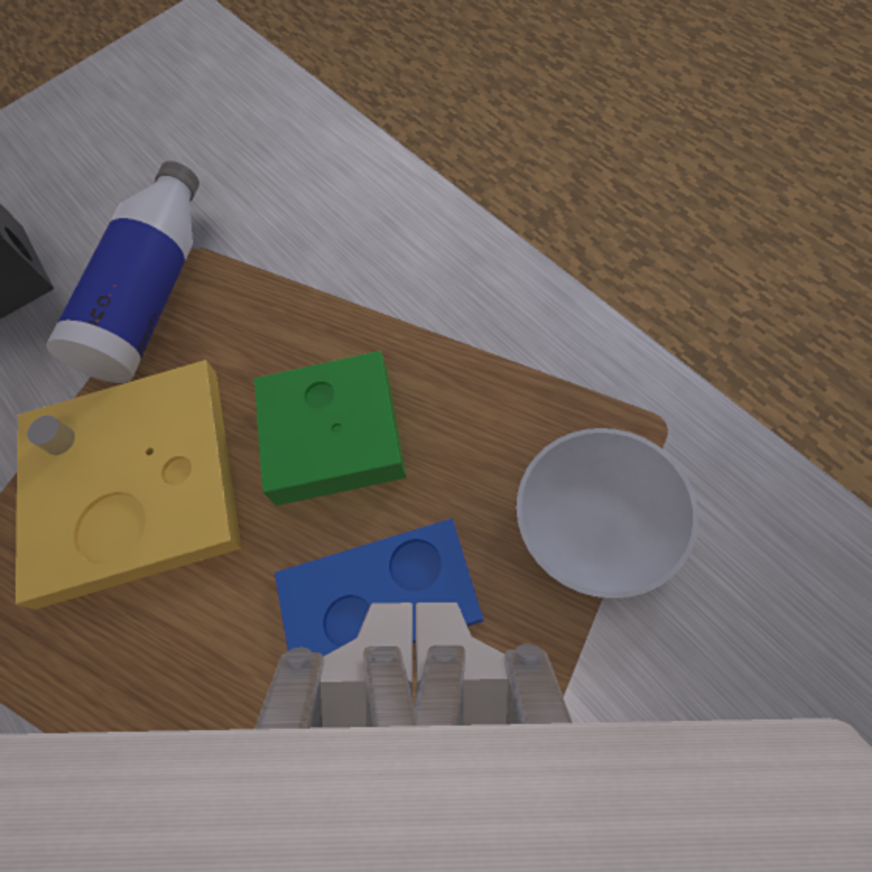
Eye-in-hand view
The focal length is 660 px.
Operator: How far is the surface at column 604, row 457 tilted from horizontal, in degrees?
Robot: 40 degrees
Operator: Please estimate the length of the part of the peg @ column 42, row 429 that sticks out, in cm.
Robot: 1.8 cm
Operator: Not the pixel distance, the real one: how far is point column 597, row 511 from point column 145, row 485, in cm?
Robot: 28.3 cm
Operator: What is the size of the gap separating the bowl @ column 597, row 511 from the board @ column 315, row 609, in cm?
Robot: 3.8 cm
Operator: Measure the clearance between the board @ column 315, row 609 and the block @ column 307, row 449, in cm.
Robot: 3.7 cm
